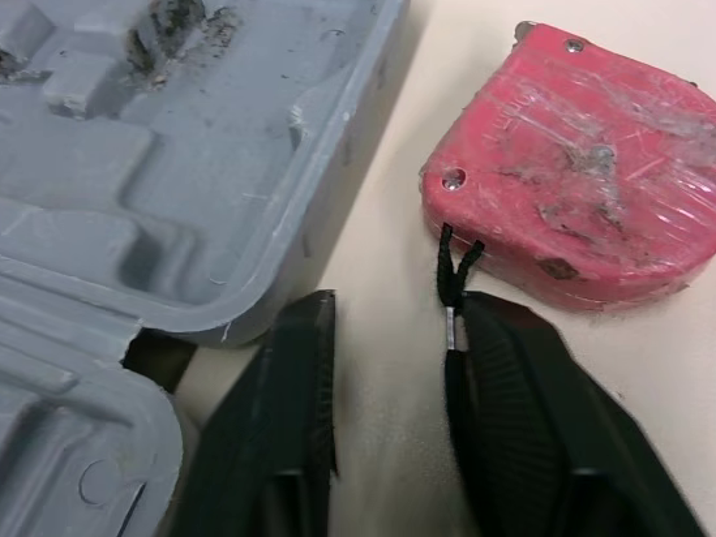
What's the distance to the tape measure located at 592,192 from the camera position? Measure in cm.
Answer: 9.4
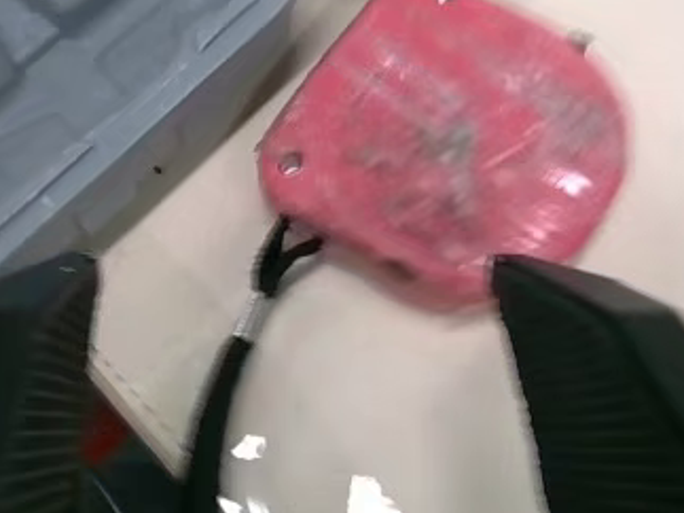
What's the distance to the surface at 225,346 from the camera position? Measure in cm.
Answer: 14.5
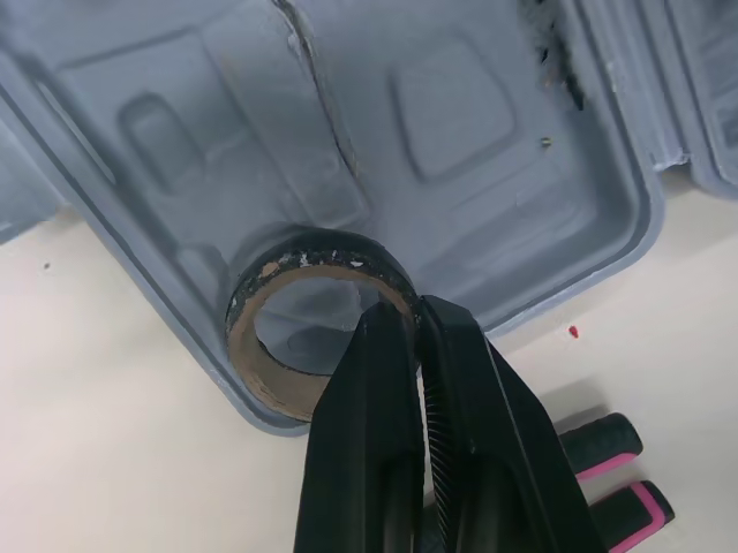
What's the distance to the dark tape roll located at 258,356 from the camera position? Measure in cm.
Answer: 10.4
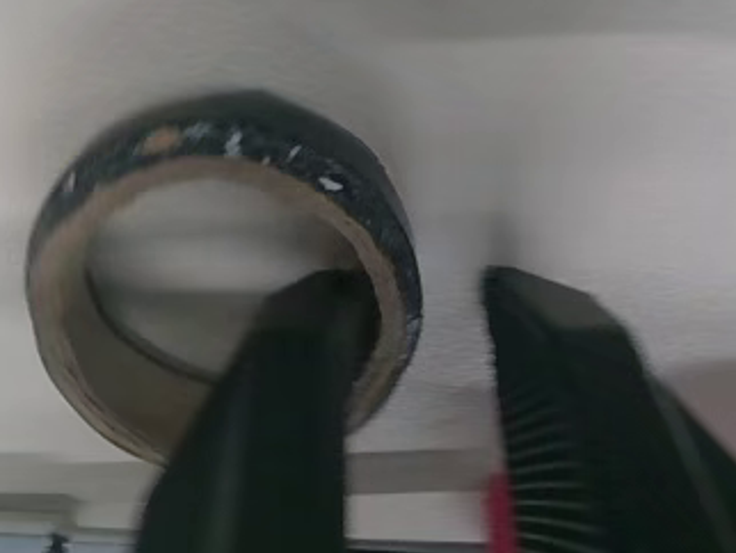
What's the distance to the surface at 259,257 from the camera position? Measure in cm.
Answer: 9.4
